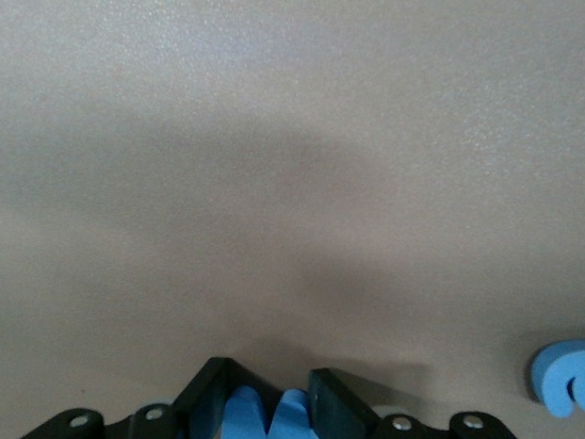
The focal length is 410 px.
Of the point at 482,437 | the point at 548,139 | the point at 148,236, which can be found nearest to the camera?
the point at 482,437

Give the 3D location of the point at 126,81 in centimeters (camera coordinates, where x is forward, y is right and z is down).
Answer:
(13.9, -5.5, -4.6)

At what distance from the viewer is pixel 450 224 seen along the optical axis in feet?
0.43

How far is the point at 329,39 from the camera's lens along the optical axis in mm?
128

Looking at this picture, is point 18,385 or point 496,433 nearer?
point 496,433

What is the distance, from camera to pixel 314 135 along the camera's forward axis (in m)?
0.13

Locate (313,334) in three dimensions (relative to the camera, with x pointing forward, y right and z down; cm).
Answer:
(14.4, 0.8, 4.0)

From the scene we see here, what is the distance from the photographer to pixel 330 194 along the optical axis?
0.14 metres

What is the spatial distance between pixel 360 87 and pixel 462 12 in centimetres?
3.6

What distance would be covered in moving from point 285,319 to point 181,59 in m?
0.09

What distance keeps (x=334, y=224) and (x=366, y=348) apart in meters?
0.04

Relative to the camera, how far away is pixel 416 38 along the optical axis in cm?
12.5

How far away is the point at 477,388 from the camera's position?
0.456ft

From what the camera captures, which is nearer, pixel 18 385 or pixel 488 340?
pixel 488 340

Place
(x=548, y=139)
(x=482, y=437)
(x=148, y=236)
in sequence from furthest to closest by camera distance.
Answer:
(x=148, y=236) → (x=548, y=139) → (x=482, y=437)

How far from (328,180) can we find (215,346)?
2.87 inches

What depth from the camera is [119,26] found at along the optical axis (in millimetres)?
136

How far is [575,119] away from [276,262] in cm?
10.2

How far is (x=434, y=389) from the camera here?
0.14 meters

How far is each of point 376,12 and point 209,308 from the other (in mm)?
111

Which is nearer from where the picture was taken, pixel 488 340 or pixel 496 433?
pixel 496 433

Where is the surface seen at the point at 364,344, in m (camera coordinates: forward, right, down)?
(0.142, 0.025, 0.044)

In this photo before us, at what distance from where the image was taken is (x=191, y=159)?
0.14 metres
